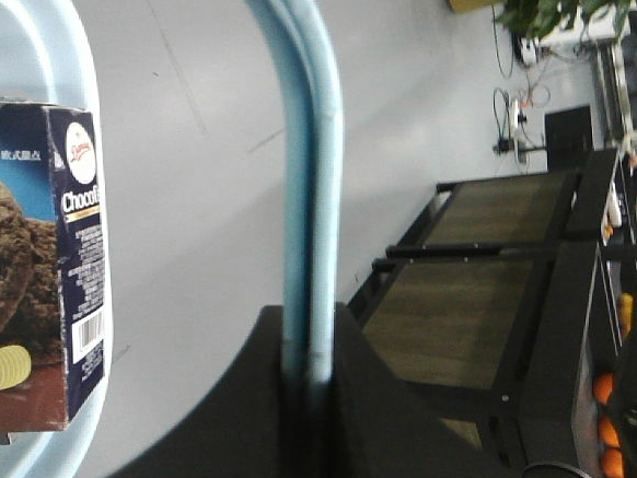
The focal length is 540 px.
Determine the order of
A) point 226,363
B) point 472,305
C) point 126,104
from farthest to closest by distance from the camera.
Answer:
point 472,305
point 226,363
point 126,104

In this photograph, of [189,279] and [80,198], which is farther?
[189,279]

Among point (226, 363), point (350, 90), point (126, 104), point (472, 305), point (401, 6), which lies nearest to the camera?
point (126, 104)

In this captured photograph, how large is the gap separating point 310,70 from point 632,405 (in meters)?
0.296

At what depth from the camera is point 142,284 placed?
119.2cm

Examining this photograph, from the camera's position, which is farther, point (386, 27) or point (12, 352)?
point (386, 27)

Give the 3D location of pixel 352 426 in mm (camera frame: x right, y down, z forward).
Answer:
(5, 25, 75)

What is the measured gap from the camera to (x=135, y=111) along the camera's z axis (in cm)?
119.1

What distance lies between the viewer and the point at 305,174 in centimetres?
8.9

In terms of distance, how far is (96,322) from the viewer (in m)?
0.216

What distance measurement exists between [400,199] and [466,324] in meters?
0.830

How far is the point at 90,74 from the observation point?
20.9 centimetres

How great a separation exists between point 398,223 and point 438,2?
1292 mm

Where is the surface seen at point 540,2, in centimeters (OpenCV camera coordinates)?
(99.9, -106.9, 242.7)

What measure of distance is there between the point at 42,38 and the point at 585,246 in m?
1.679

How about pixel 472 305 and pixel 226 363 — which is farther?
pixel 472 305

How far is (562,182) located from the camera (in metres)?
2.204

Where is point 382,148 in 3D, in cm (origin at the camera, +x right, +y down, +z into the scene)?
(25.6, -36.4, 215.1)

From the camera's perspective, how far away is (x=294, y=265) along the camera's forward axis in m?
0.093

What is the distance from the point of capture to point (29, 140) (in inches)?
7.13

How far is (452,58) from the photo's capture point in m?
2.882

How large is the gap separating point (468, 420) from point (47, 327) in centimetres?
128.2

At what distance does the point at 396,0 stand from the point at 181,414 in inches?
75.34
